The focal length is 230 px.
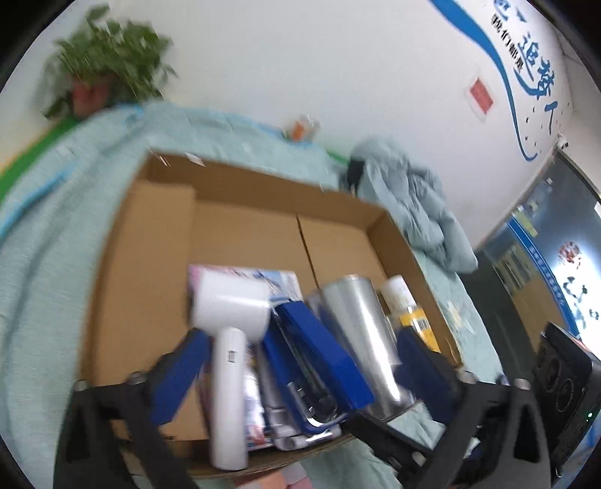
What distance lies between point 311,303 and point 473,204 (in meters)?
1.841

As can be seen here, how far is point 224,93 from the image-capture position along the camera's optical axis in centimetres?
61.3

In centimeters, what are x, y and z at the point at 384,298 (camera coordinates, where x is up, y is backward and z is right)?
(-6.1, -36.9, 14.1)

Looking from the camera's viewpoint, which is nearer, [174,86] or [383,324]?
[383,324]

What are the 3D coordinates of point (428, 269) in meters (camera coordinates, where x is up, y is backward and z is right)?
(-0.023, -0.563, 0.348)

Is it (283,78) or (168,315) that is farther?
(283,78)

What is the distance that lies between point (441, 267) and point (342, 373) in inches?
25.04

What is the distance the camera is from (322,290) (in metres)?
0.245

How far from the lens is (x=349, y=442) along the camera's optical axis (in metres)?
0.202

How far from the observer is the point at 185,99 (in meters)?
0.585

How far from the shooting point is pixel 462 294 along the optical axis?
0.589 m

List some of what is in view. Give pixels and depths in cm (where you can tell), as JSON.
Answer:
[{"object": "bundled blue-grey jacket", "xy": [413, 210], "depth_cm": 54.1}, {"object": "printed packet", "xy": [263, 275]}, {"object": "cardboard box", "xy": [150, 263], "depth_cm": 17.1}, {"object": "white hair dryer", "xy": [229, 338], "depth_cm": 15.6}, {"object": "blue stapler", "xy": [319, 361], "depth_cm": 15.5}, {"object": "silver cylinder", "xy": [360, 331], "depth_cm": 21.3}]

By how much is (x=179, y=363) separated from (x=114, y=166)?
41.8cm

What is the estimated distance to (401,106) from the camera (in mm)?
763

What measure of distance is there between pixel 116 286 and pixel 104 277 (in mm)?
15

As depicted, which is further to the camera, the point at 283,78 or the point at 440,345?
the point at 283,78

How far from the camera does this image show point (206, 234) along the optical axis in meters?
0.301

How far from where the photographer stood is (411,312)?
0.256 meters
